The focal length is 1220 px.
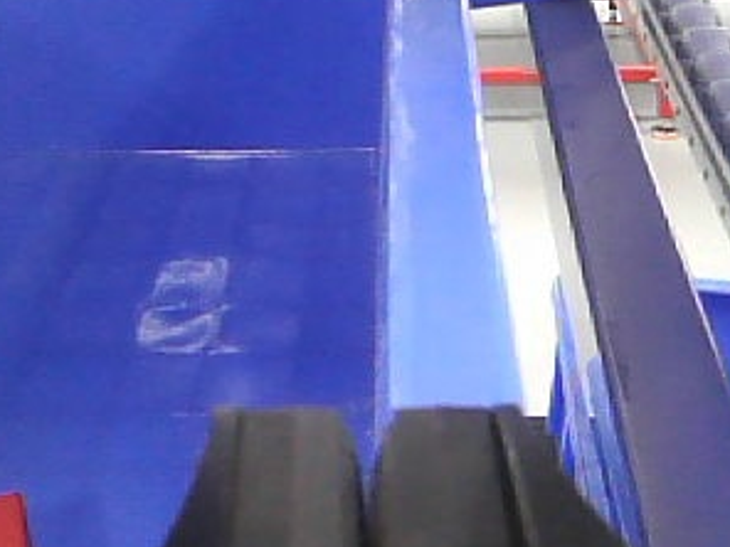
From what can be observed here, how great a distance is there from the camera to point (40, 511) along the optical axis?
37.7 cm

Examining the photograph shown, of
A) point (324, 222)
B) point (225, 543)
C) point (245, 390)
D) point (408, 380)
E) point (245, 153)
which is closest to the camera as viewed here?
point (225, 543)

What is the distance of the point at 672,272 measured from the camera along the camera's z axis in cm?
45.4

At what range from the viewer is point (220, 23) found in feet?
1.755

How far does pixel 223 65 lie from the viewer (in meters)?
0.545

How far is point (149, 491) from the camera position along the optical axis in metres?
0.382

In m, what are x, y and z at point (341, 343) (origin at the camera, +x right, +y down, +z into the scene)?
(-0.008, 0.025, 0.440)

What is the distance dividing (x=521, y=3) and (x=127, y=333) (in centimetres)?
32.4

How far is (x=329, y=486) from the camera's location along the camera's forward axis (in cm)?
9.8

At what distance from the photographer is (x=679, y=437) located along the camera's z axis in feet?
1.223

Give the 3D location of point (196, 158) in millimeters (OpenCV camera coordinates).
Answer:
(-78, -53, 561)

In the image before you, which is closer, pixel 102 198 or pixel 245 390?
pixel 245 390

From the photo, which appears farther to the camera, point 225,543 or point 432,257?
point 432,257

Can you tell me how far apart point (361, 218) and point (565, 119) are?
0.116 m

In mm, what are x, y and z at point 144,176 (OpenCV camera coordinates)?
(-99, -44, 547)

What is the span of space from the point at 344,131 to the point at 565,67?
5.01 inches

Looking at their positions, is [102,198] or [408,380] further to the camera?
[102,198]

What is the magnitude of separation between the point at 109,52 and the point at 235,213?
0.099m

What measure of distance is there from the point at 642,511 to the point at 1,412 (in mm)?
212

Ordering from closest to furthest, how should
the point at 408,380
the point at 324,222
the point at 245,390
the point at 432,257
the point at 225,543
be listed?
the point at 225,543, the point at 408,380, the point at 432,257, the point at 245,390, the point at 324,222

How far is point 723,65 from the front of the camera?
65.7 cm

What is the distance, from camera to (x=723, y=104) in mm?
616
